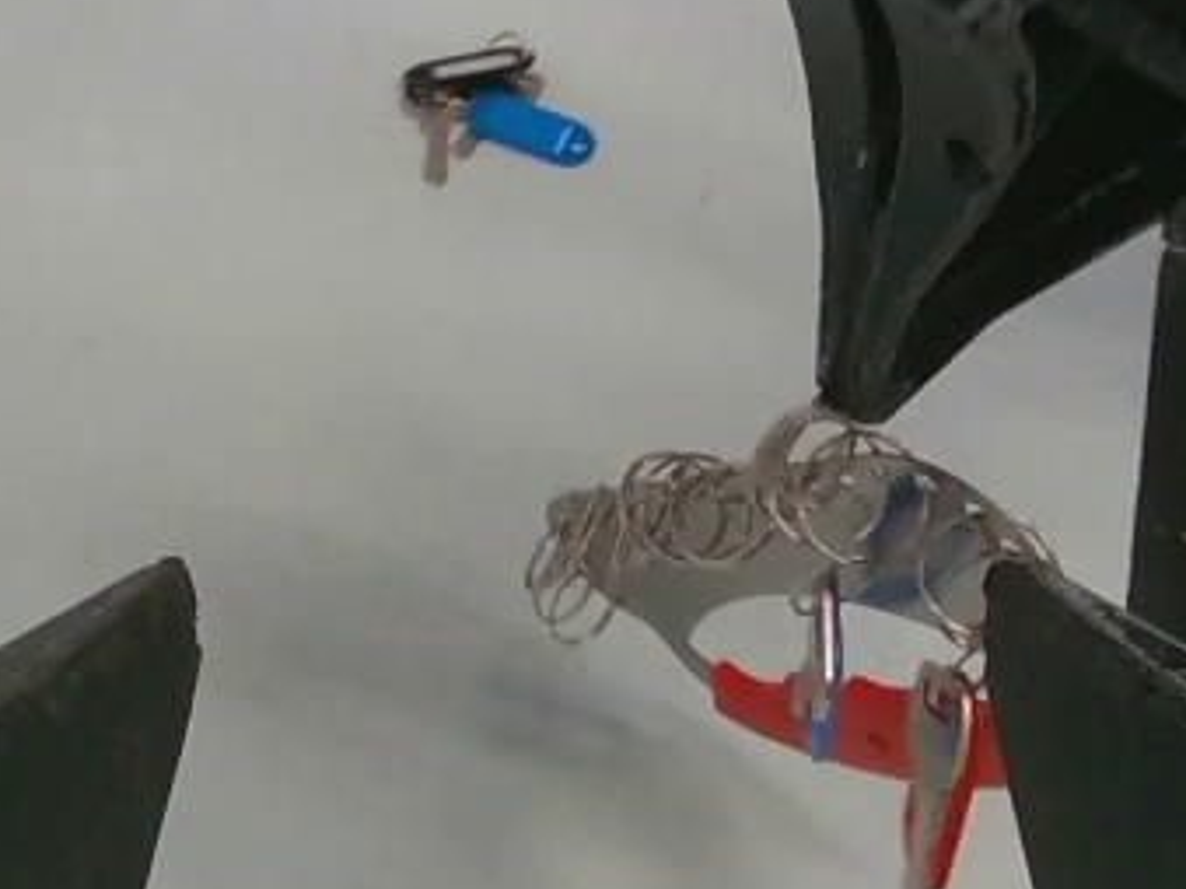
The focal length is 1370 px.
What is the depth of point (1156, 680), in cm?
10.9
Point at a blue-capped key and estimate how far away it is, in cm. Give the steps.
Location: (505, 120)
Opposite edges: (471, 107), (593, 151)
Apparent size = sqrt((593 - 471)^2 + (151 - 107)^2) = 130 px
True size ≈ 4.6 cm
Depth = focal length * true size / apparent size = 1370 * 4.6 / 130 = 48.5 cm
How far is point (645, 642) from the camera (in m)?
0.379
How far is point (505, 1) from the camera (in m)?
0.535
